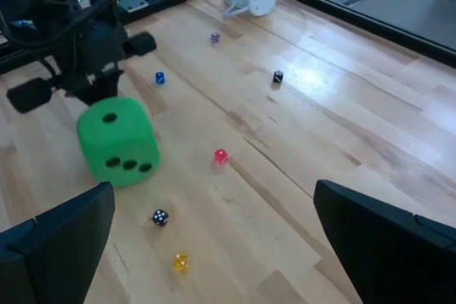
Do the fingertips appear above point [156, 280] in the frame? yes
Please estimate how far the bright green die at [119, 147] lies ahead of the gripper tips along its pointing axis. 17.6 cm
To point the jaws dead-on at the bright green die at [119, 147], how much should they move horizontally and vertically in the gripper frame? 9.2 cm left and 4.3 cm down
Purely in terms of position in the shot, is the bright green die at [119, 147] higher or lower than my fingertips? higher
